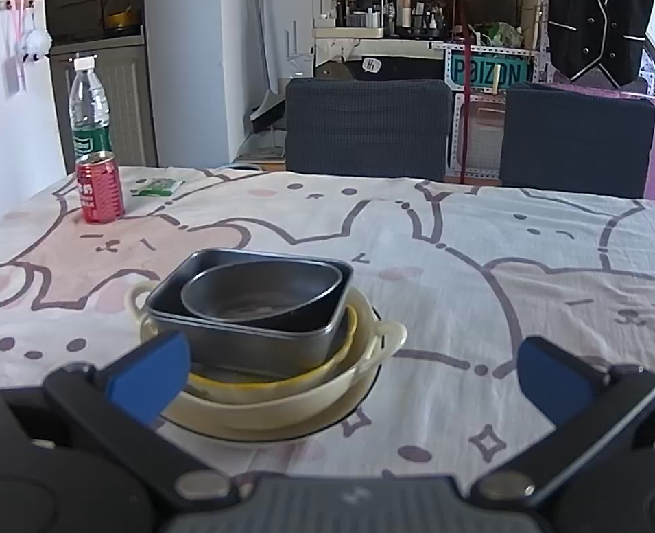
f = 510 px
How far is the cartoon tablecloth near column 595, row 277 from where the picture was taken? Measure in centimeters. ~54 centimeters
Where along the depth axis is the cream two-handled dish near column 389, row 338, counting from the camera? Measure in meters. ~0.37 meters
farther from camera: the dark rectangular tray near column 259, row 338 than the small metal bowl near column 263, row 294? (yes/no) No
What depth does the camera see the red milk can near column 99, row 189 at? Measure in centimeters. ~68 centimeters
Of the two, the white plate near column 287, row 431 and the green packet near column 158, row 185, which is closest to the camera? The white plate
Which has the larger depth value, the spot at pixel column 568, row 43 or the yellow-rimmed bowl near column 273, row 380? The spot at pixel column 568, row 43
